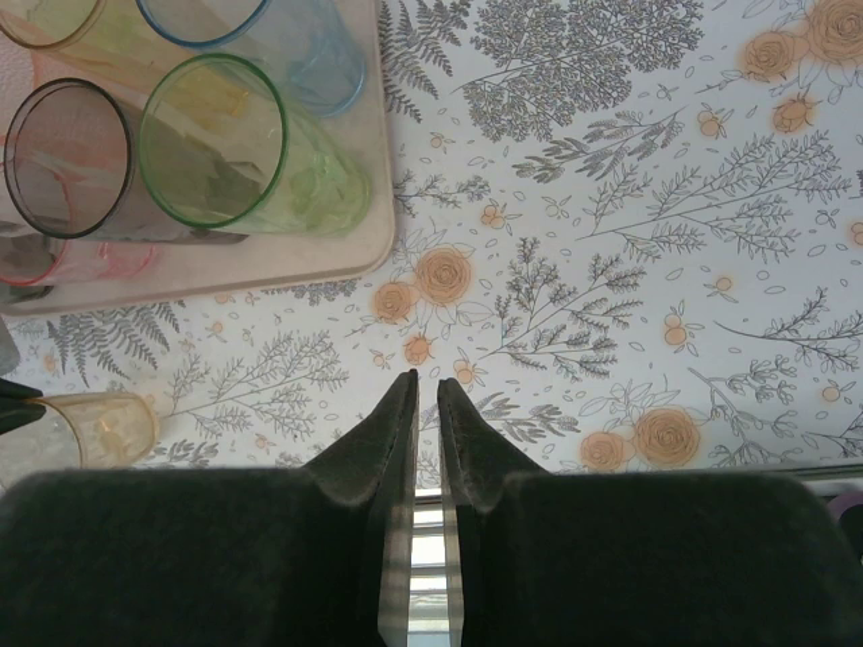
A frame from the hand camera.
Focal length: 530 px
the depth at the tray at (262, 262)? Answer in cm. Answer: 40.2cm
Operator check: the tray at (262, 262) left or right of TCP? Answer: left
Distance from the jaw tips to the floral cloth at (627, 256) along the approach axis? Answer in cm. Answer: 17.2cm
